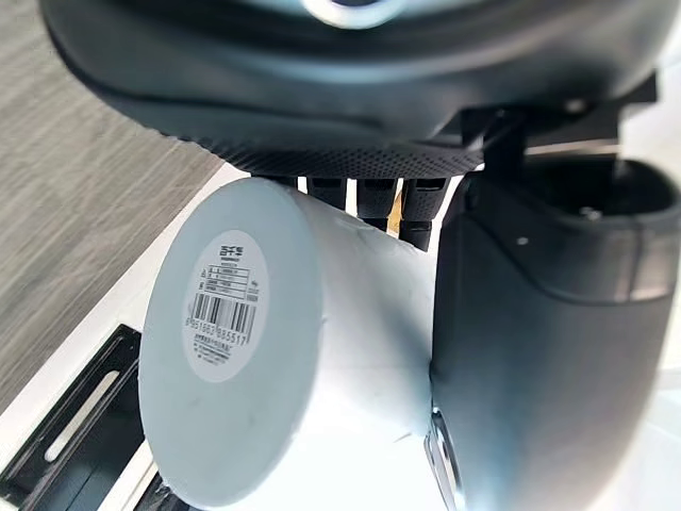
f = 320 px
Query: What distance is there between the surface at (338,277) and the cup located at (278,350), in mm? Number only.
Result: 17
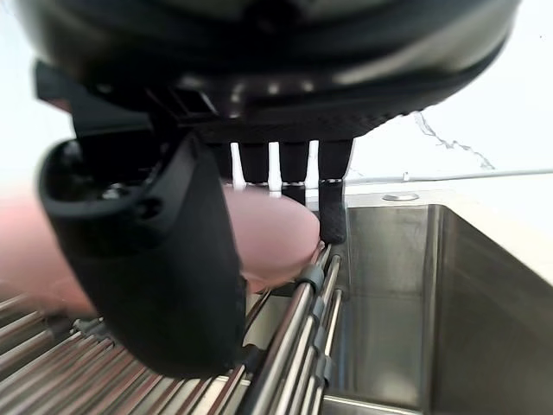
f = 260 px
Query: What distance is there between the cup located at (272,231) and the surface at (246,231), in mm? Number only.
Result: 10
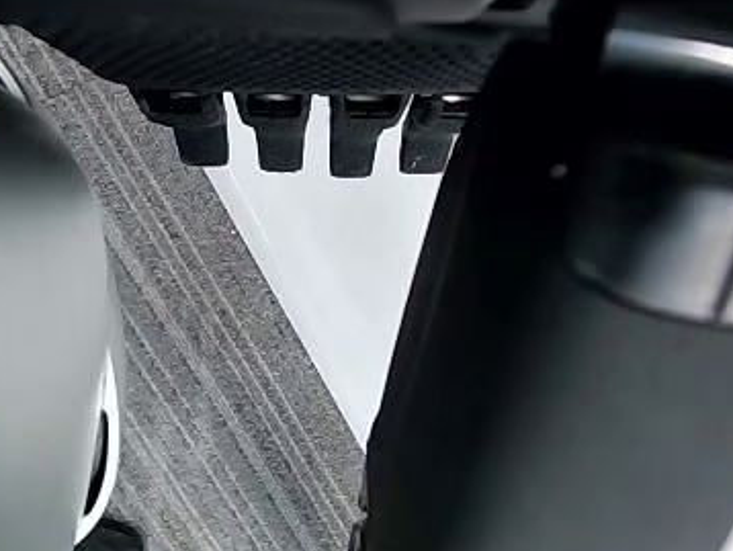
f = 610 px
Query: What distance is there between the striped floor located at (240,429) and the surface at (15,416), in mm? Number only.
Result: 539
